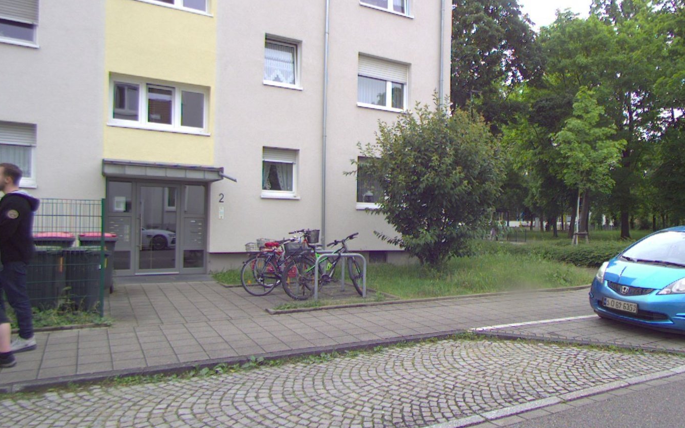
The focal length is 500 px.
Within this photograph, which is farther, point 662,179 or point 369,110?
point 662,179

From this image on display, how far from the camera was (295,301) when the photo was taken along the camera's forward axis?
7.99 meters

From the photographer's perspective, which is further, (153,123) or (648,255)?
(153,123)

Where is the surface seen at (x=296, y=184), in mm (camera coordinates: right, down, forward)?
(-1169, -731, 13254)

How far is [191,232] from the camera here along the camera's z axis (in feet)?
40.9

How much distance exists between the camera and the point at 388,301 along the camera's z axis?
8.42m

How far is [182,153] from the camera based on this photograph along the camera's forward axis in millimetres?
12066

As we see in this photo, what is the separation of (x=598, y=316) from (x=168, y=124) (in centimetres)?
995

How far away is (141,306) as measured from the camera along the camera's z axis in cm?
792

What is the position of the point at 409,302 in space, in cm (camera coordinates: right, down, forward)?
(114, 142, 830)

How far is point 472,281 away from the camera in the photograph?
9832 mm

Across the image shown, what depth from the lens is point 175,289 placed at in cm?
952

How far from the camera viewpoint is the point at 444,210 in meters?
12.8

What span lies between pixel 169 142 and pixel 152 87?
9.07 feet

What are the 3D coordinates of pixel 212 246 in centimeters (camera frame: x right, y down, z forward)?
(-309, 74, 1235)

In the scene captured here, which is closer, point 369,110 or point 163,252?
point 369,110

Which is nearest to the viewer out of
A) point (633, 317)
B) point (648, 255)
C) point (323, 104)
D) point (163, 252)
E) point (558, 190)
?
point (633, 317)

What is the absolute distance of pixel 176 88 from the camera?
40.3 ft

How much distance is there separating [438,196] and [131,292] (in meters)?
6.23

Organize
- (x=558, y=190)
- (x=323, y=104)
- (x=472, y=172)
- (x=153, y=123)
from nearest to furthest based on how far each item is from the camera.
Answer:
1. (x=472, y=172)
2. (x=153, y=123)
3. (x=323, y=104)
4. (x=558, y=190)

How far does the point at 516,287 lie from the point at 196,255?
828 cm

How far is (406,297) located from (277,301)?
7.38ft

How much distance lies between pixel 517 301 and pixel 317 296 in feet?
11.5
